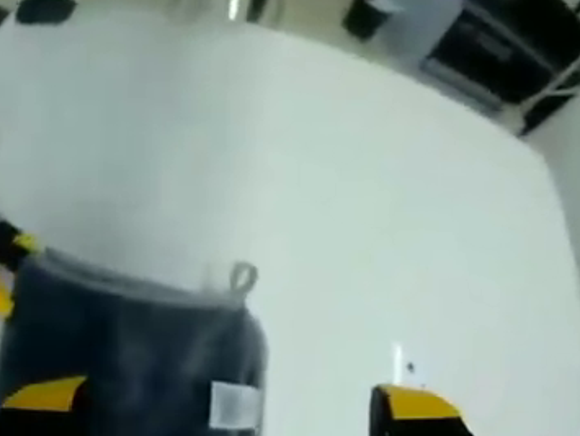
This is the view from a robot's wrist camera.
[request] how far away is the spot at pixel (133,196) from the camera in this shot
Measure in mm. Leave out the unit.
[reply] 297
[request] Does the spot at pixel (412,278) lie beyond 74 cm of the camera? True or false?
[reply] False
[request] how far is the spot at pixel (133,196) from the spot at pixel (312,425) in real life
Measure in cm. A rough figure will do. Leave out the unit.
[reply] 27
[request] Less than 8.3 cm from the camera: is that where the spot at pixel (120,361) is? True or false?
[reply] False
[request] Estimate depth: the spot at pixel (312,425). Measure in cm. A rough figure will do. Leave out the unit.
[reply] 27
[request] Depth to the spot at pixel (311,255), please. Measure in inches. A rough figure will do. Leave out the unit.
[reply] 14
